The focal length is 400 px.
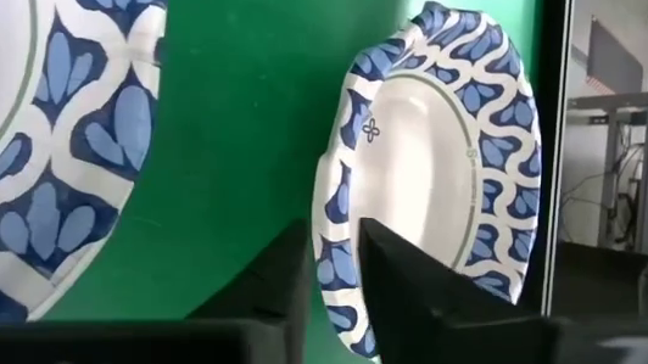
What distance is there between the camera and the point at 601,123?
9.150 feet

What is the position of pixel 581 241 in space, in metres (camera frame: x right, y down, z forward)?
(1.609, 0.373, 2.544)

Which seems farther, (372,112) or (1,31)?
(372,112)

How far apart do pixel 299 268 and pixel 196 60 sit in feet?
0.33

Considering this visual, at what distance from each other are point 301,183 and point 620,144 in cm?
288.3

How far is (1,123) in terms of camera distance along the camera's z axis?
0.333 ft

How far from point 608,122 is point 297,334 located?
2.98 meters

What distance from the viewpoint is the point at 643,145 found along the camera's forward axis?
2409mm

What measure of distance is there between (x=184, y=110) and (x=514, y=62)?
0.584 feet

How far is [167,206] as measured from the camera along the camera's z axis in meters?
0.14

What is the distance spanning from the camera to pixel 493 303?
2.58 inches

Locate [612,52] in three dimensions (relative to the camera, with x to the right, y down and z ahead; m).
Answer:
(2.099, -0.943, 2.946)

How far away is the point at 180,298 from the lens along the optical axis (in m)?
0.15

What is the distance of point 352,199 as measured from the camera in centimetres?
20.0

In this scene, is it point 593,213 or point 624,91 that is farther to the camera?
point 624,91

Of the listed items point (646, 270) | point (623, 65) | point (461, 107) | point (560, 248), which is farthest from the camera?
point (623, 65)

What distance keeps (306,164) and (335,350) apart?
0.10m

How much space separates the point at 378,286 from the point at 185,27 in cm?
11.4

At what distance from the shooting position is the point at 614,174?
8.027 feet

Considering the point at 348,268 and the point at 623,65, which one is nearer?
the point at 348,268

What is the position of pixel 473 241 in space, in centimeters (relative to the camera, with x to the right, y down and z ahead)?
(9.4, 3.8, 25.6)

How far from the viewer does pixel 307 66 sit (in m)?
0.18

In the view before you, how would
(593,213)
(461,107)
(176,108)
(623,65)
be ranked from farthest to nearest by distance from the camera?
(623,65)
(593,213)
(461,107)
(176,108)
